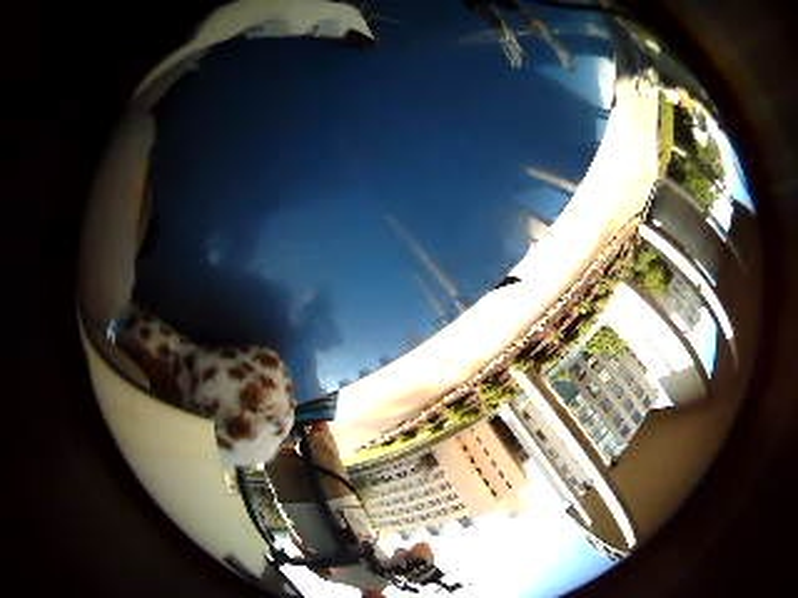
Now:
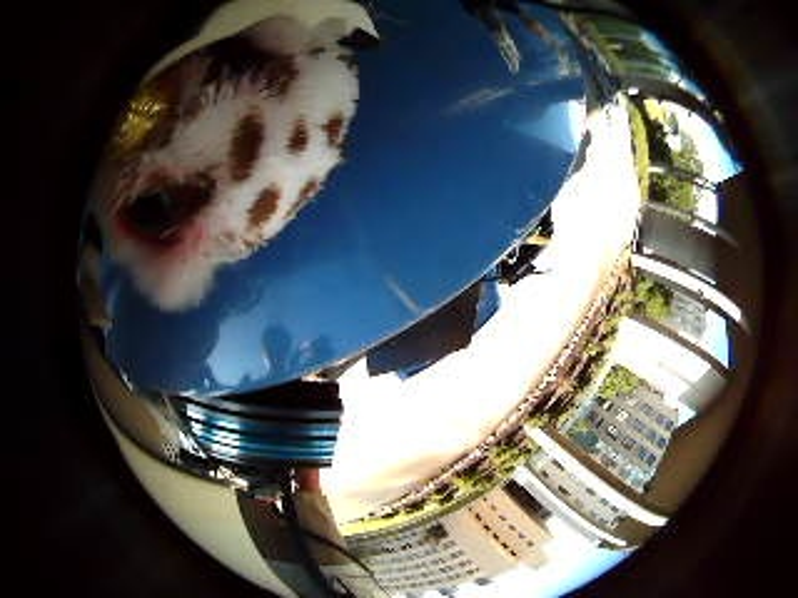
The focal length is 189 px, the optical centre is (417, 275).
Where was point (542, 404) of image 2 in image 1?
[528, 351]
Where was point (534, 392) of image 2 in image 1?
[522, 338]
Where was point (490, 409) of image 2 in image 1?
[478, 350]
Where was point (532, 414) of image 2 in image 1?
[518, 358]
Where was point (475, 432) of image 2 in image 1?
[464, 370]
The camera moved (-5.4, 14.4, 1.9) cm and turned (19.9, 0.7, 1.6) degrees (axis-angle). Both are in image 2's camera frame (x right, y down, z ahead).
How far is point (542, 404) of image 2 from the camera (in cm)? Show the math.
Same point in image 1: (528, 351)
Lens distortion: too large to triangulate
Depth by eye: about 337.0 cm
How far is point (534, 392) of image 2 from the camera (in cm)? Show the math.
Same point in image 1: (522, 338)
Lens distortion: too large to triangulate
Depth by eye: about 306.0 cm
